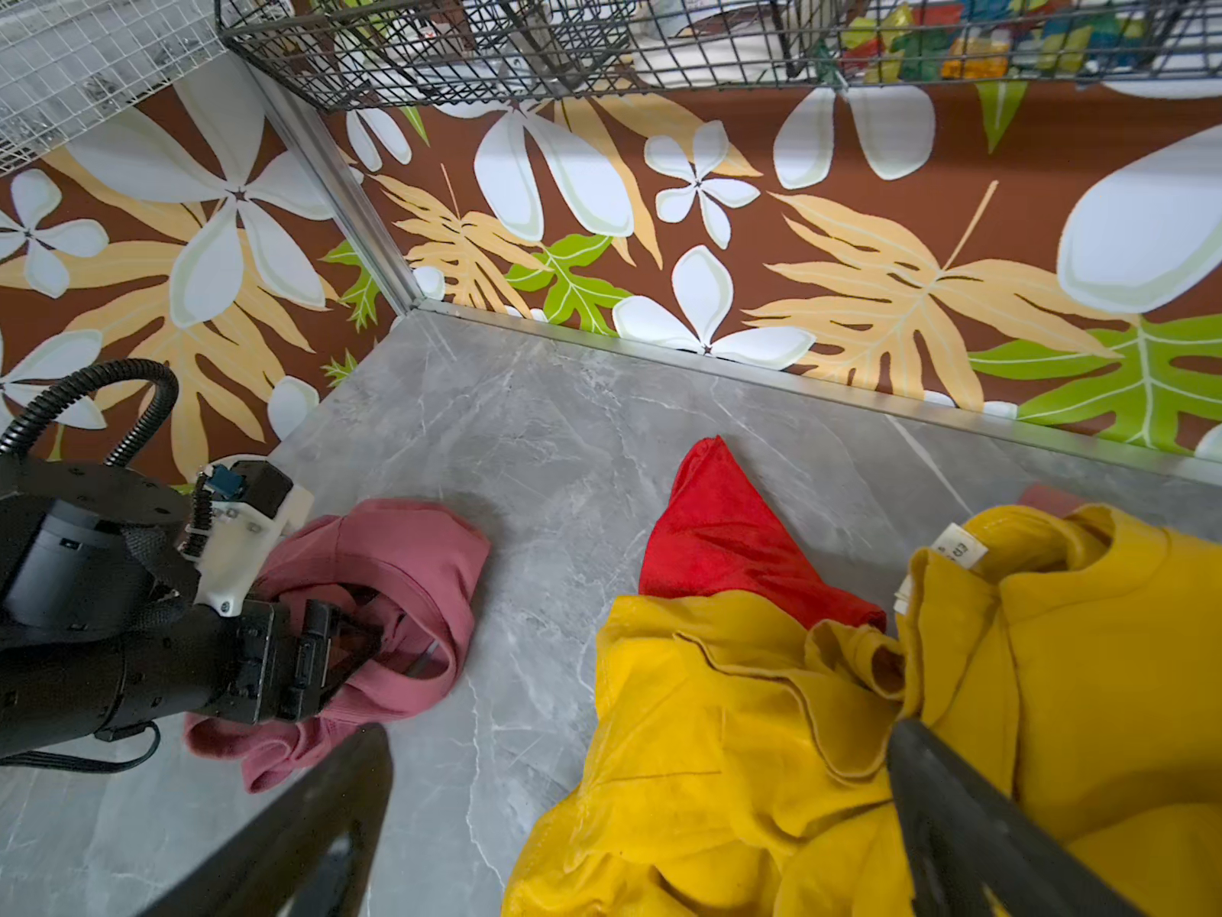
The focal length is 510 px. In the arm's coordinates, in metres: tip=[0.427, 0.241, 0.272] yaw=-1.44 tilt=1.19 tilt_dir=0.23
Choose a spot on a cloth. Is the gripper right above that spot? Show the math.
Cloth: at (1136, 682)
Spot straight below the gripper: (718, 850)
Offset right in the image ≈ 0.151 m
Offset up in the image ≈ 0.035 m
Image right, in the arm's axes = (cos(yaw), sin(yaw)) = (cos(-1.44), sin(-1.44)) = (0.130, -0.991)
Image up, in the arm's axes = (-sin(yaw), cos(yaw)) = (0.991, 0.130)
Move = offset right × image right + offset up × image up = 0.151 × (0.130, -0.991) + 0.035 × (0.991, 0.130) = (0.054, -0.145) m
Target = tip + move = (0.427, 0.241) + (0.054, -0.145) = (0.481, 0.096) m
Length of the move = √(0.054² + (-0.145)²) = 0.155 m
Lined up (within 0.02 m)? 0.155 ≥ 0.02, so no
